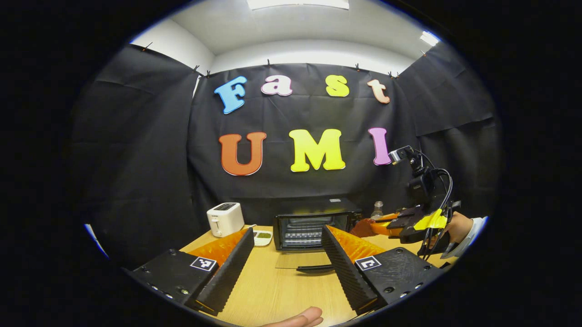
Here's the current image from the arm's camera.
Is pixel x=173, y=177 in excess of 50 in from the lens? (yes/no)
No
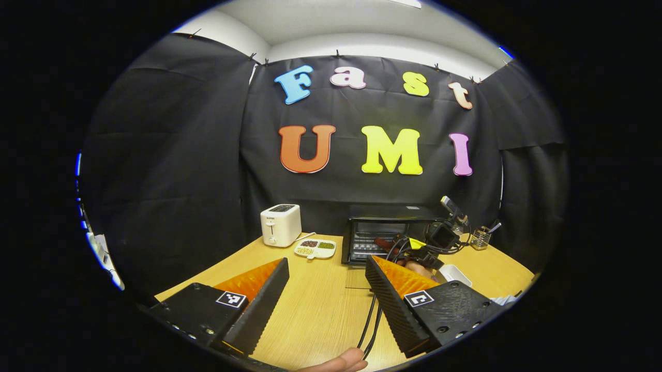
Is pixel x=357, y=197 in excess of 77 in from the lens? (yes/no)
No
